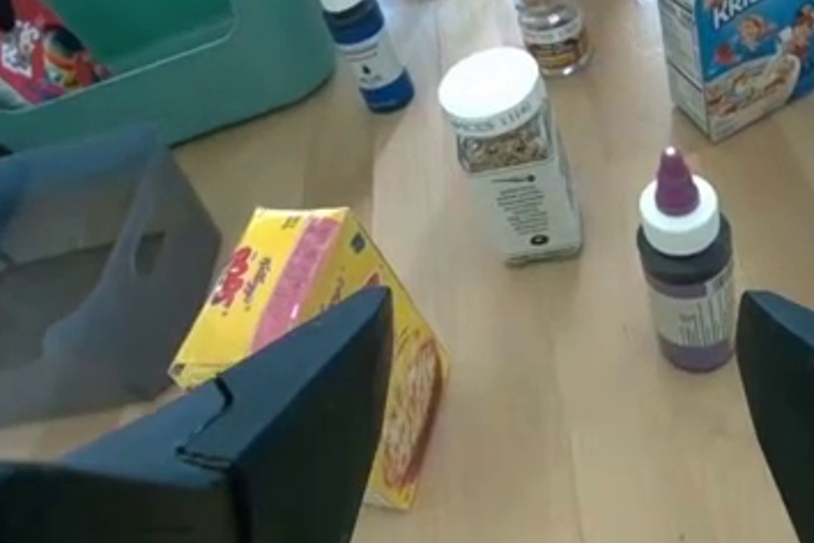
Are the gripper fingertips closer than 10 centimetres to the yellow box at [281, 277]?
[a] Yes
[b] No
b
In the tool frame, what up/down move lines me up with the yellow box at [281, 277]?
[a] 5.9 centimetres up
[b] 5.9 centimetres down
b
